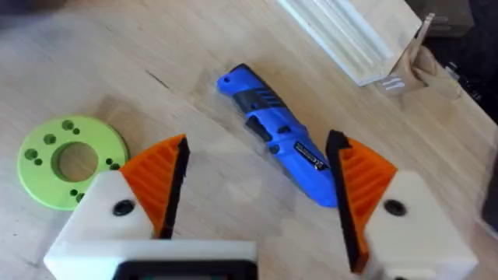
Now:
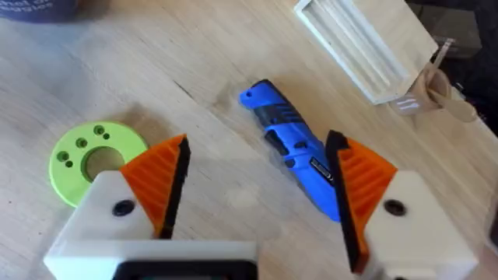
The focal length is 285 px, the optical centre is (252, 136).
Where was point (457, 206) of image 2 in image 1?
[447, 185]
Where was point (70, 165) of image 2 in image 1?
[39, 163]
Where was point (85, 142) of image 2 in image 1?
[54, 139]
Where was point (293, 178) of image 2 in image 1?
[278, 164]
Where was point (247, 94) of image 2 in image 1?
[225, 80]
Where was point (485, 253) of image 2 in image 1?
[477, 229]
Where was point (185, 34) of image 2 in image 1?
[156, 21]
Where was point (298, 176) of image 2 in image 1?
[283, 162]
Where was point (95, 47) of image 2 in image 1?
[59, 38]
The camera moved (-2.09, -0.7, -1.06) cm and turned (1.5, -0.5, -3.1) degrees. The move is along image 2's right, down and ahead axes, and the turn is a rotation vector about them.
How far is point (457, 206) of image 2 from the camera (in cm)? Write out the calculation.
Match in image 1: (447, 185)
Lens distortion: small
With the camera's turn undone = (447, 185) rotated by (-1.5, 0.5, 3.1) degrees = (449, 204)
Parallax in x = 449 − 457 = -8 px, too small to triangulate
Depth ≈ 48.9 cm
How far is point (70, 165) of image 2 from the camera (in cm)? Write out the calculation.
Match in image 1: (39, 163)
Lens distortion: small
With the camera's turn undone = (39, 163) rotated by (-1.5, 0.5, 3.1) degrees = (41, 159)
Parallax in x = 41 − 70 = -29 px
Pixels from centre = 41 − 252 = -211 px
Depth = (focal length × move right − pixels from centre × move ahead) ÷ parallax = (285 × (-2.09) − (-211) × (-1.06)) ÷ (-29) = (-595.65 − 223.66) ÷ (-29) = -819.31 ÷ (-29) = 28.3 cm
